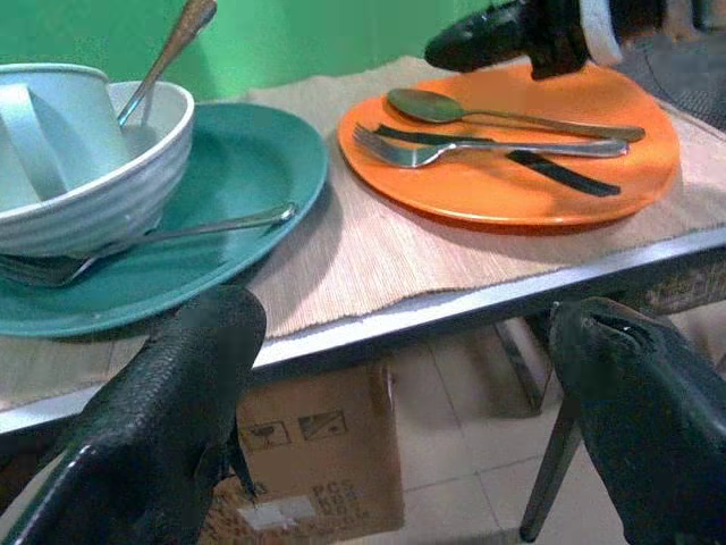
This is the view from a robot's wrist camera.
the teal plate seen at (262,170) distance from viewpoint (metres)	0.304
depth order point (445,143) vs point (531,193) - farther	point (445,143)
